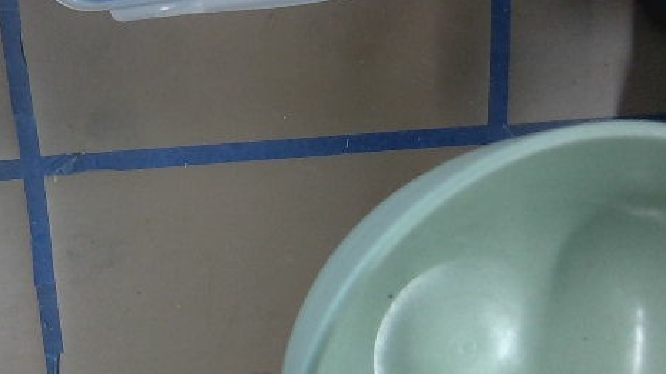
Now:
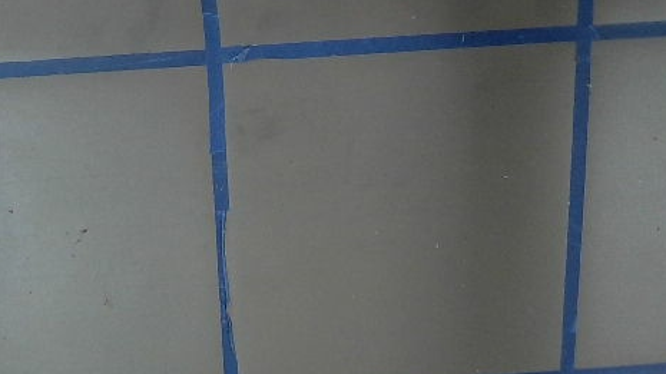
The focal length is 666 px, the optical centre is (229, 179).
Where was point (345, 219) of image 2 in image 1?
[209, 361]
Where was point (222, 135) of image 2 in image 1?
[49, 263]
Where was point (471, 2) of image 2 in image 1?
[356, 98]
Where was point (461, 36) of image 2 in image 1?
[345, 140]
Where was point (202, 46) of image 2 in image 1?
[16, 155]
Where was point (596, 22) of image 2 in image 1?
[511, 121]
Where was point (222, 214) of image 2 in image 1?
[54, 358]
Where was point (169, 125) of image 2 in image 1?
out of view
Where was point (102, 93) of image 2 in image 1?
out of view
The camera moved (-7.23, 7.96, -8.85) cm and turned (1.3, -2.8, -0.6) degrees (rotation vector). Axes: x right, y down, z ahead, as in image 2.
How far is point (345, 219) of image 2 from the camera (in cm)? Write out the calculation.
Same point in image 1: (209, 361)
Lens distortion: small
Corrected for the turn = (209, 361) rotated by (-1.3, 2.8, 0.6) degrees = (240, 377)
Disparity in y = 377 - 219 = 158 px
Pixels from centre = 377 - 179 = 198 px
Depth = (focal length * move down - pixels from centre * move ahead) / disparity = (666 * 7.96 - 198 * (-8.85)) / 158 = (5301.36 - (-1752.3)) / 158 = 7053.66 / 158 = 44.6 cm
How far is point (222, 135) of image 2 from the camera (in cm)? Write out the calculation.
Same point in image 1: (49, 263)
Lens distortion: small
Corrected for the turn = (49, 263) rotated by (-1.3, 2.8, 0.6) degrees = (82, 276)
Disparity in y = 276 - 135 = 141 px
Pixels from centre = 276 - 179 = 97 px
Depth = (focal length * move down - pixels from centre * move ahead) / disparity = (666 * 7.96 - 97 * (-8.85)) / 141 = (5301.36 - (-858.45)) / 141 = 6159.81 / 141 = 43.7 cm
